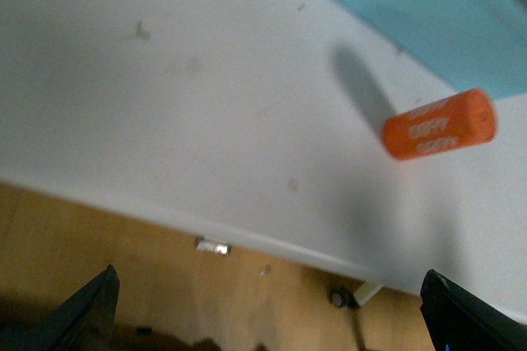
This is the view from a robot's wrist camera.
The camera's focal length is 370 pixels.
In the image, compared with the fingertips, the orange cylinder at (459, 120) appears higher.
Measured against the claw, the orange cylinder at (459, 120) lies right.
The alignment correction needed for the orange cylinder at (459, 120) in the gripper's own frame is 17.4 cm to the right and 2.5 cm down.
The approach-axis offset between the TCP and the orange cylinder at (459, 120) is 20.5 cm.
